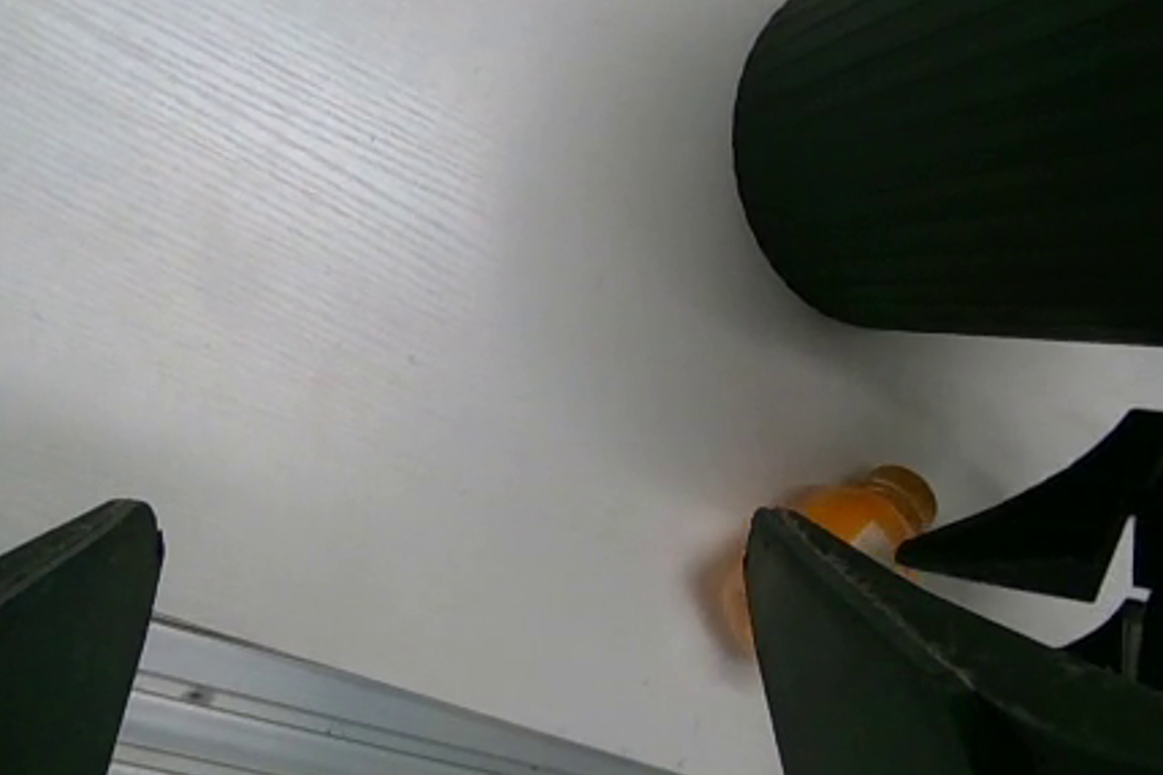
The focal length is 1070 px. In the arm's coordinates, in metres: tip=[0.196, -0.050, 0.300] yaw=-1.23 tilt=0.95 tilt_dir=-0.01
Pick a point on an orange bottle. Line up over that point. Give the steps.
Orange bottle: at (879, 508)
Going straight down, the gripper lands at: (152, 441)
Gap right in the image ≈ 0.309 m
Gap up in the image ≈ -0.032 m
Image right, in the arm's axes = (cos(yaw), sin(yaw)) = (cos(-1.23), sin(-1.23)) = (0.334, -0.942)
Image up, in the arm's axes = (-sin(yaw), cos(yaw)) = (0.942, 0.334)
Move = gap right · image right + gap up · image up = 0.309 · (0.334, -0.942) + (-0.032) · (0.942, 0.334) = (0.073, -0.302) m
Target = tip + move = (0.196, -0.050) + (0.073, -0.302) = (0.269, -0.352) m
Distance to move = √(0.073² + (-0.302)²) = 0.311 m
Lined up before moving (within 0.02 m)? 0.311 ≥ 0.02, so no
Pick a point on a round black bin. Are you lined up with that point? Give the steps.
Round black bin: at (1055, 120)
Going straight down, the gripper lands at: (152, 441)
Gap right in the image ≈ 0.256 m
Gap up in the image ≈ 0.109 m
Image right, in the arm's axes = (cos(yaw), sin(yaw)) = (cos(-1.23), sin(-1.23)) = (0.334, -0.942)
Image up, in the arm's axes = (-sin(yaw), cos(yaw)) = (0.942, 0.334)
Move = gap right · image right + gap up · image up = 0.256 · (0.334, -0.942) + 0.109 · (0.942, 0.334) = (0.188, -0.205) m
Target = tip + move = (0.196, -0.050) + (0.188, -0.205) = (0.384, -0.255) m
Distance to move = √(0.188² + (-0.205)²) = 0.278 m
Lined up (within 0.02 m)? 0.278 ≥ 0.02, so no
